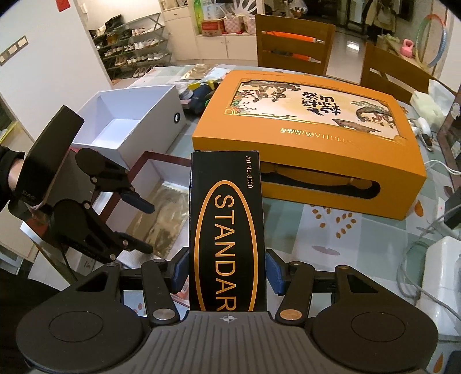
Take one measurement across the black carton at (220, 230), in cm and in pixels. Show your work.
Actual span ≈ 4.6 cm
Opposite edges: (190, 231), (263, 230)
Apparent span = √((263 - 190)² + (231 - 230)²) = 73 px
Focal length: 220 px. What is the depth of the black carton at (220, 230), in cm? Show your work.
Distance from the camera = focal length × actual span / apparent span = 220 × 4.6 / 73 = 13.9 cm
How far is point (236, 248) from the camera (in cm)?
12.8
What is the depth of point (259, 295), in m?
0.118
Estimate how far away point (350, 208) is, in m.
0.316
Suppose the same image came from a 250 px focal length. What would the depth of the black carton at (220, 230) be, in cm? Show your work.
Distance from the camera = focal length × actual span / apparent span = 250 × 4.6 / 73 = 15.8 cm
